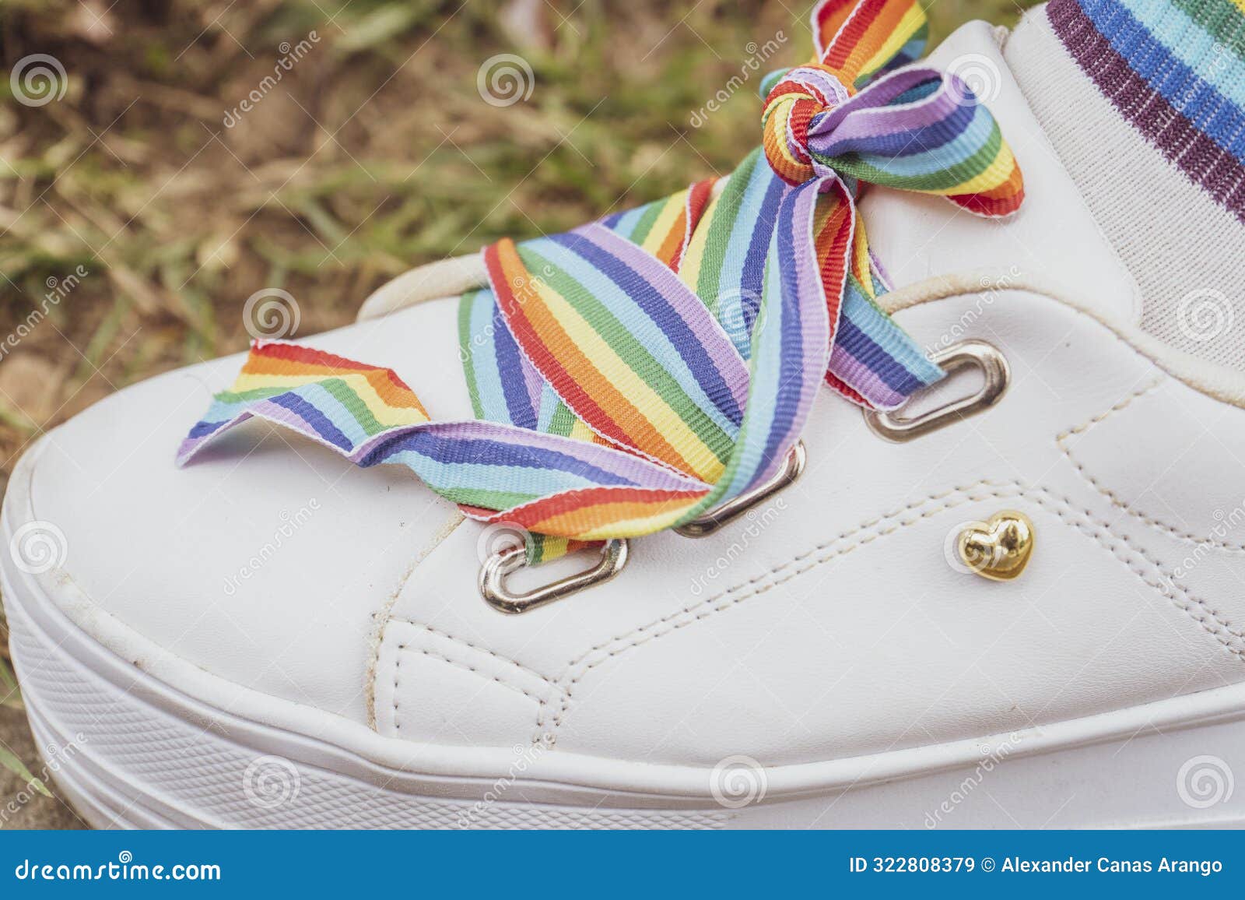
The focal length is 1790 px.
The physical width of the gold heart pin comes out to 1.2 centimetres.
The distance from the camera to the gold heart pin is 27.4 centimetres.
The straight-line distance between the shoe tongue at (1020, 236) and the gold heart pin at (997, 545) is 4.7 centimetres.
